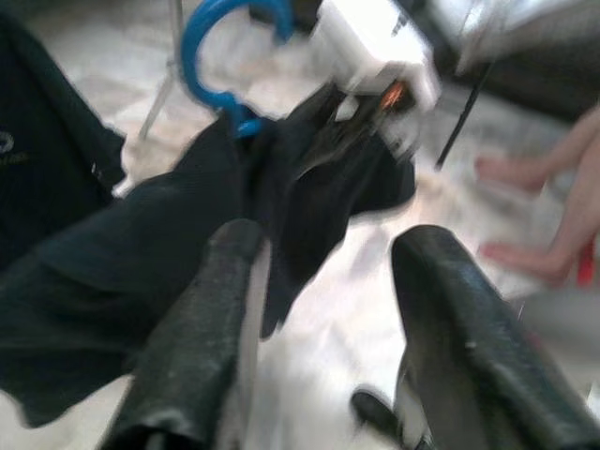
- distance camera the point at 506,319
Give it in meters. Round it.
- 0.06 m
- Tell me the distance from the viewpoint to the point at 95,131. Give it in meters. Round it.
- 0.47 m
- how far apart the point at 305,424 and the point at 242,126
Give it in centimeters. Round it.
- 73 cm
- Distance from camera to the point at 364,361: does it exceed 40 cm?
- yes
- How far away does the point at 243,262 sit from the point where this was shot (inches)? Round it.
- 3 in
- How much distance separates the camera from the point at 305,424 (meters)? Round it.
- 0.77 m
